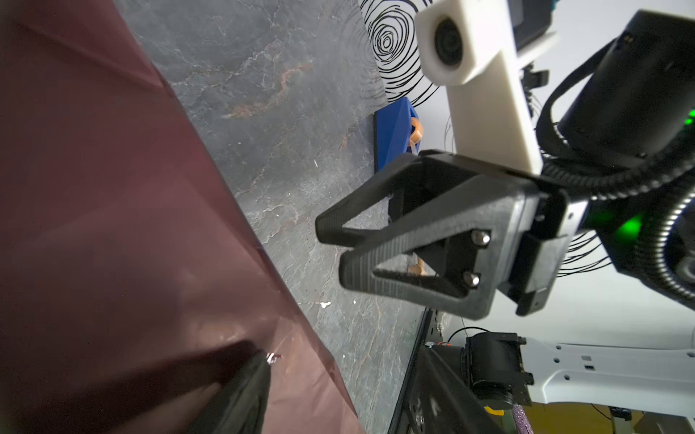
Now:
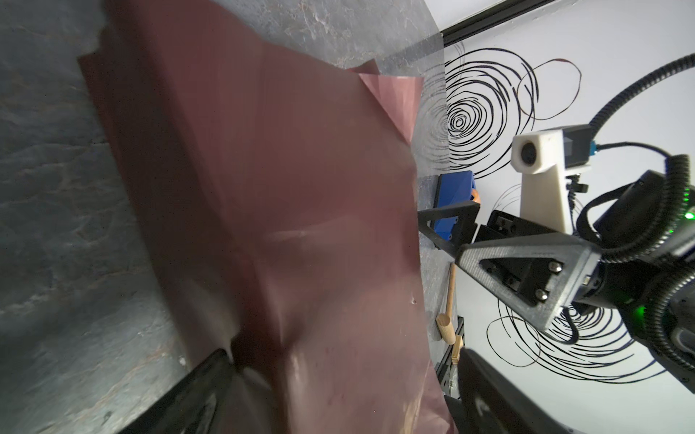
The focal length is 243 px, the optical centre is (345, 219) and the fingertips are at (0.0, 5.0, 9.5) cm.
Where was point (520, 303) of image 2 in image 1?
[446, 297]
